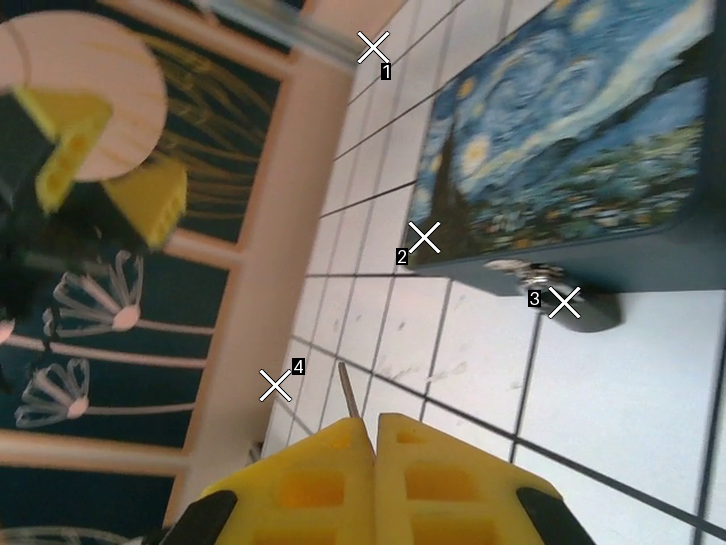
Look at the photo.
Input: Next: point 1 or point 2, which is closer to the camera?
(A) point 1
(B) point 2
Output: (B)
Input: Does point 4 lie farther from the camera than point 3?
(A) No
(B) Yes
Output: (B)
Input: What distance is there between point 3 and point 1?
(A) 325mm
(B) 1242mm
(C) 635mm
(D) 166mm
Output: (C)
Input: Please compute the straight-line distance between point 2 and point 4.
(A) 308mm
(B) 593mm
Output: (B)
